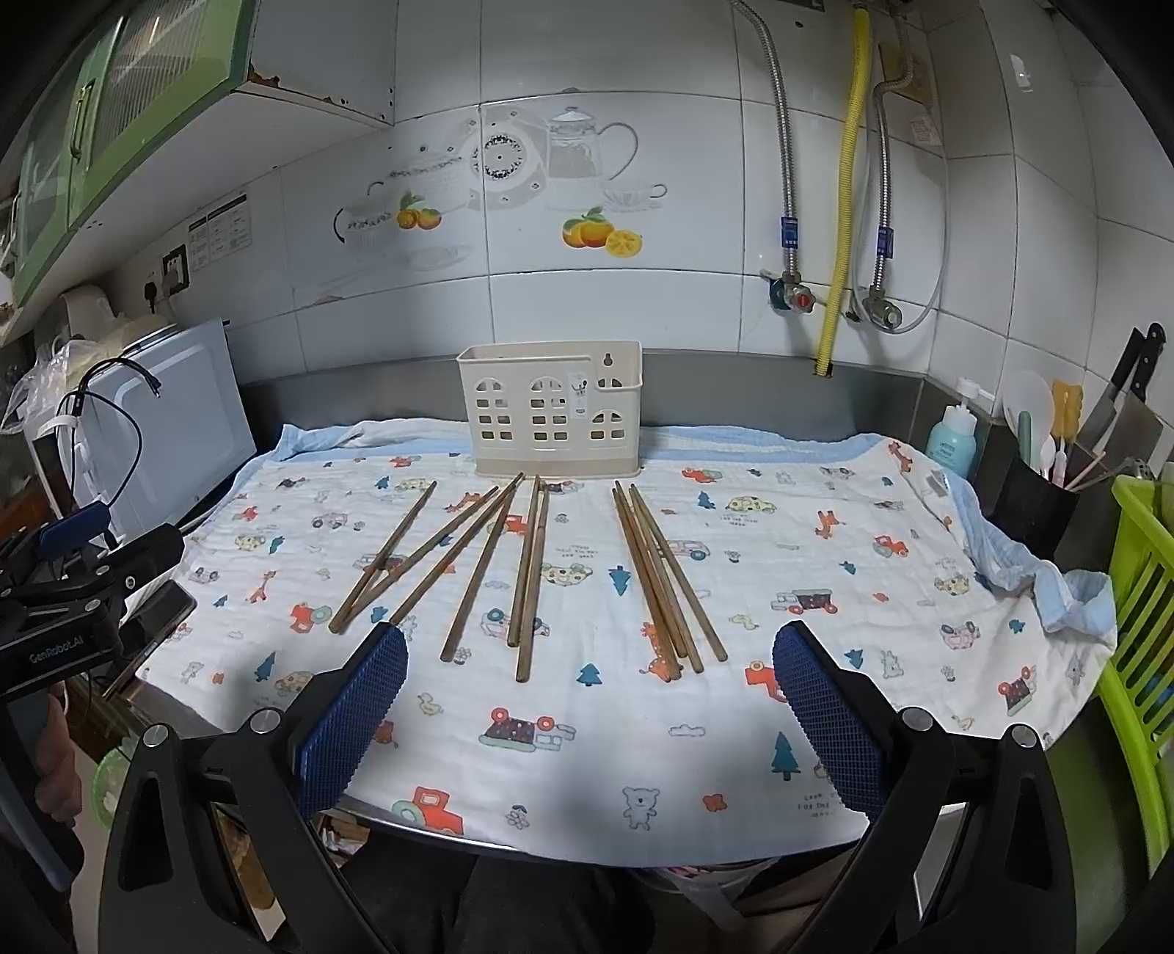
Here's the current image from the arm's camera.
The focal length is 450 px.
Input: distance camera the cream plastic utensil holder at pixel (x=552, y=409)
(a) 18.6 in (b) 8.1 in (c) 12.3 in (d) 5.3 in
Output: (a) 18.6 in
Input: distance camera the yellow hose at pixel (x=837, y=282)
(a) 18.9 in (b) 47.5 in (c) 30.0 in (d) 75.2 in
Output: (a) 18.9 in
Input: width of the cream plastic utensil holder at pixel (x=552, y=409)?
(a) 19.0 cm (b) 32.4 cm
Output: (a) 19.0 cm
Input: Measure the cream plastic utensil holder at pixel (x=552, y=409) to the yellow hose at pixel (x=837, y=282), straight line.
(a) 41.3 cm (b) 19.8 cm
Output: (a) 41.3 cm
